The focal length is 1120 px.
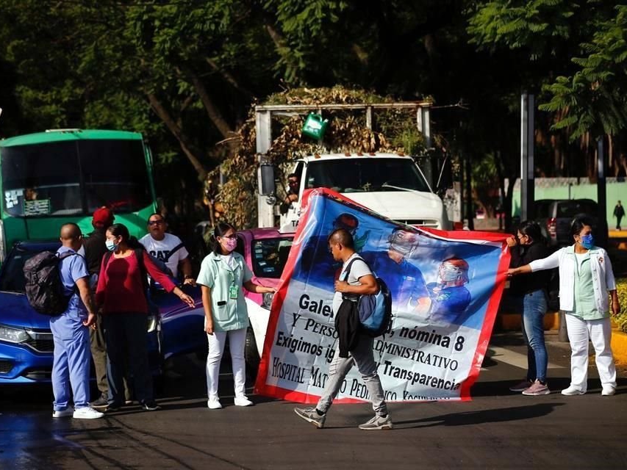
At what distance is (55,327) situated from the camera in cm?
957

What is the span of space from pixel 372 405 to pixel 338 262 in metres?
1.29

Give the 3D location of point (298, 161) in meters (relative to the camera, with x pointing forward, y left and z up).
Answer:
(16.75, 0.22, 1.09)

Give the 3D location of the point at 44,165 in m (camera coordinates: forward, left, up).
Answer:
(19.89, 4.78, 1.23)

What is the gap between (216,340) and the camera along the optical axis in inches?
391

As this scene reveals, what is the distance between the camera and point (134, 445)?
843cm

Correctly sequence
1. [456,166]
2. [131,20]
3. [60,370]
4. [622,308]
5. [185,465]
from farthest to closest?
[131,20], [456,166], [622,308], [60,370], [185,465]

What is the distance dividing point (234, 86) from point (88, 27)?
15.9 ft

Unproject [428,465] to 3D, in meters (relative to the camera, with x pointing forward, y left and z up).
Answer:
(7.60, -0.78, -1.56)

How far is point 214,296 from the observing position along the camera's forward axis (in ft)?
32.5

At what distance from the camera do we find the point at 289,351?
984 centimetres

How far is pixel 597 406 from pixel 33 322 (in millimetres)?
5218

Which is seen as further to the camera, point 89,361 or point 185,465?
point 89,361

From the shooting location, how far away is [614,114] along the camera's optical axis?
14225mm

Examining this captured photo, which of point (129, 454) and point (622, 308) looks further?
point (622, 308)

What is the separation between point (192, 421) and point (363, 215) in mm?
2354

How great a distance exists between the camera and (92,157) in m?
20.0

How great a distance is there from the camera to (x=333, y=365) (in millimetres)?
8868

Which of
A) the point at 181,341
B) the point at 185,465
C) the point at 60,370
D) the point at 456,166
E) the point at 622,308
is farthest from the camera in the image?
the point at 456,166

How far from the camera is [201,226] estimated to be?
27.6 m

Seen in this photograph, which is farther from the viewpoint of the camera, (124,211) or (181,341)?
(124,211)

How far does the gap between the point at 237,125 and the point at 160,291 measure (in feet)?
63.9

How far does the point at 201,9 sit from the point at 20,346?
17446 millimetres
